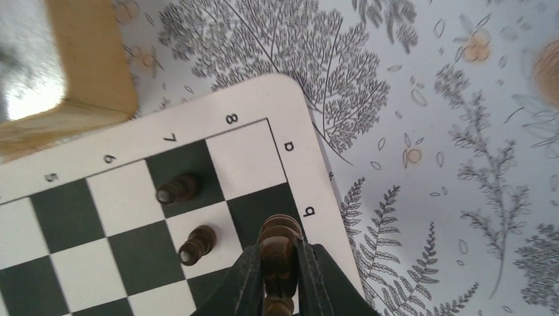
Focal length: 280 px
* **the board at [91, 238] observed depth:** 6 inches.
* **the board at [91, 238] side-to-side offset:** Left 4 inches.
